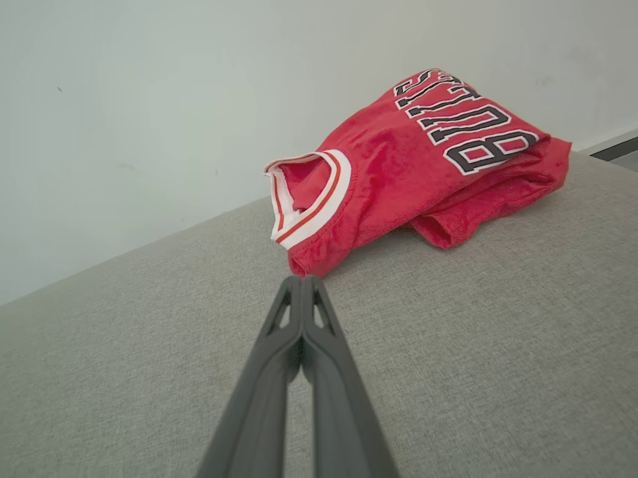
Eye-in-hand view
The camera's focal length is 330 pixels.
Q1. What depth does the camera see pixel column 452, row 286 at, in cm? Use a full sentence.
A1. The estimated depth of pixel column 452, row 286 from the camera is 22.1 centimeters.

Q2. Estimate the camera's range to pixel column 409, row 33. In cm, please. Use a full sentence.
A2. Pixel column 409, row 33 lies at roughly 62.3 centimeters from the camera.

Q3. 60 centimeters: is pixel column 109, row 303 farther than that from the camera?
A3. No.

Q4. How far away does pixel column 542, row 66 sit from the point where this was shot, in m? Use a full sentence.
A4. Seen from the camera, pixel column 542, row 66 lies at a depth of 0.719 meters.

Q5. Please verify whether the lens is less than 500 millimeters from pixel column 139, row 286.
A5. Yes.

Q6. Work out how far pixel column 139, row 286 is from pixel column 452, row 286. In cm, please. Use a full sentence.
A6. The distance separating pixel column 139, row 286 and pixel column 452, row 286 is roughly 29.6 centimeters.

